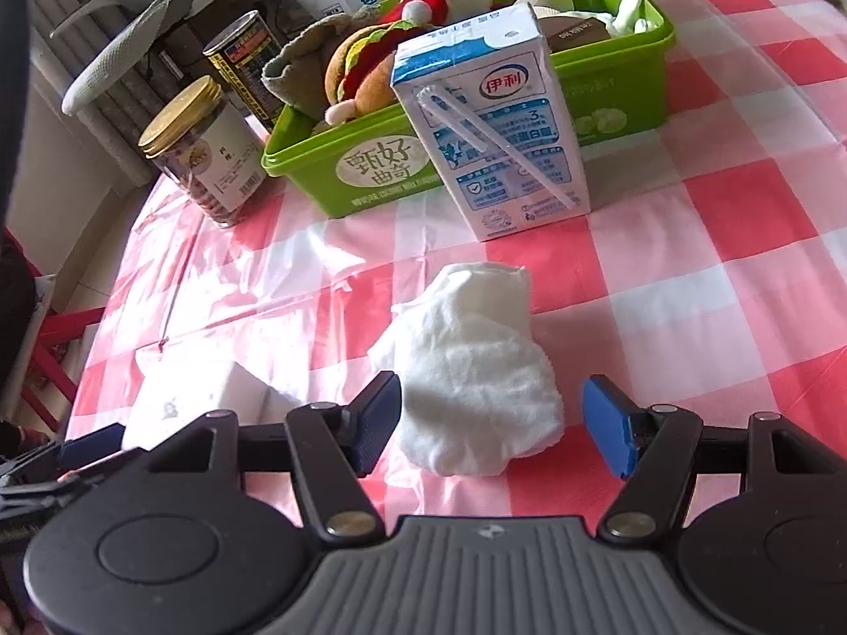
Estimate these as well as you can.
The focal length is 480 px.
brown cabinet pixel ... Not in this picture
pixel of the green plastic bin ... (x=621, y=97)
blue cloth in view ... No
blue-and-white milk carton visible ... Yes
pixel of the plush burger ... (x=365, y=65)
